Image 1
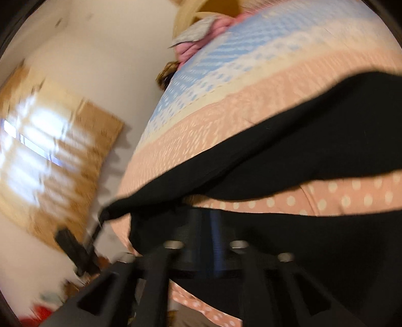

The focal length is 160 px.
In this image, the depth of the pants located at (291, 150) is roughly 6 in.
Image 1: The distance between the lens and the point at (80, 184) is 46 in.
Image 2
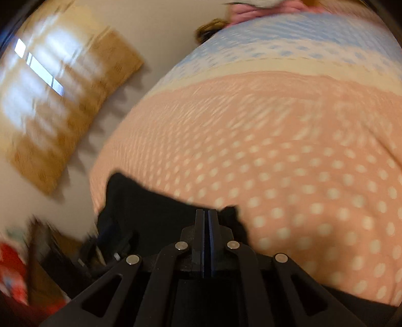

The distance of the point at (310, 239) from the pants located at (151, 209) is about 7 in.
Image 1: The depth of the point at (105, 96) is 58 in.
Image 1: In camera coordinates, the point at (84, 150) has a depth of 48 in.
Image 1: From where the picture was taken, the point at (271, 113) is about 9 in away.
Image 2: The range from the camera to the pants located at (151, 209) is 8 in.
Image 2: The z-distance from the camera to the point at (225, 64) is 14 in.
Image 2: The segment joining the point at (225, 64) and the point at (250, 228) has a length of 15 in.
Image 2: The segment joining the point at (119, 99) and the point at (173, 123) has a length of 50 in.
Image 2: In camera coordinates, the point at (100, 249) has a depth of 8 in.
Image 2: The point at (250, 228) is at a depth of 5 in.
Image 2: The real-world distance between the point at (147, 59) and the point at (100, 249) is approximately 65 in.
